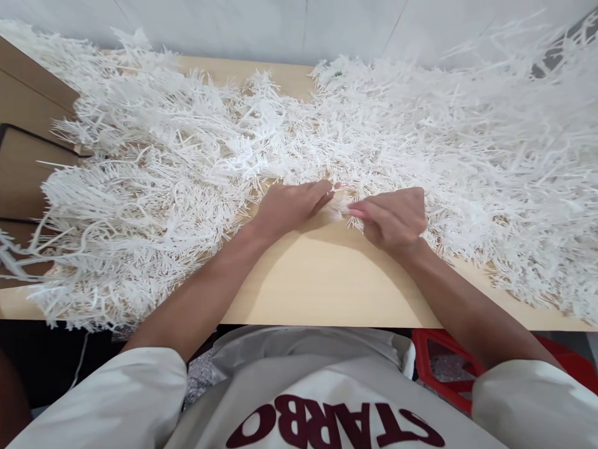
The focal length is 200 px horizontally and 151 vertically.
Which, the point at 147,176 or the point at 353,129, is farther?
the point at 353,129

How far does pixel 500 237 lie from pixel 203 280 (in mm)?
433

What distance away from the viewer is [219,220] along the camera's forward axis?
292mm

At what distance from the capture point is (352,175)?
31.8 cm

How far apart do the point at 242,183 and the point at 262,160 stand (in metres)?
0.057

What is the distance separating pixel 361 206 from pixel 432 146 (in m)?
0.228

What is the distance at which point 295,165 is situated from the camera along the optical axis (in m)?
0.301

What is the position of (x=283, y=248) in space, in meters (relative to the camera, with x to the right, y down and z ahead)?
(-0.023, 0.046, 0.293)

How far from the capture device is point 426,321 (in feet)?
0.929

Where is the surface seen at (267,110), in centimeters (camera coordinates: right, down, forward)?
(-5.0, -24.0, 31.4)

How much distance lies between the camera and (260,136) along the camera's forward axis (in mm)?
302

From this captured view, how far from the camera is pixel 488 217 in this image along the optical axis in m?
0.304

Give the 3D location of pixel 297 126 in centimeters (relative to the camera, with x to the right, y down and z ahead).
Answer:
(-0.2, -22.2, 33.7)

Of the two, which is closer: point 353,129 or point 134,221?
point 134,221

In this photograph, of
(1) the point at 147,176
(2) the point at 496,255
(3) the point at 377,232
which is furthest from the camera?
(2) the point at 496,255

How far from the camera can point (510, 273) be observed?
30.1 centimetres

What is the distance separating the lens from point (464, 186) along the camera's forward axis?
31.2 centimetres

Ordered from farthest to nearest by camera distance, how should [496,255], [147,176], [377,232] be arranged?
[496,255], [147,176], [377,232]

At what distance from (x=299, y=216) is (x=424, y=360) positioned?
1105 mm

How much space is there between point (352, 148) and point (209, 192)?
24.1 centimetres

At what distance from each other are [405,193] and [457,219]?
177mm

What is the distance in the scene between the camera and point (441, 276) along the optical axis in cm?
25.0
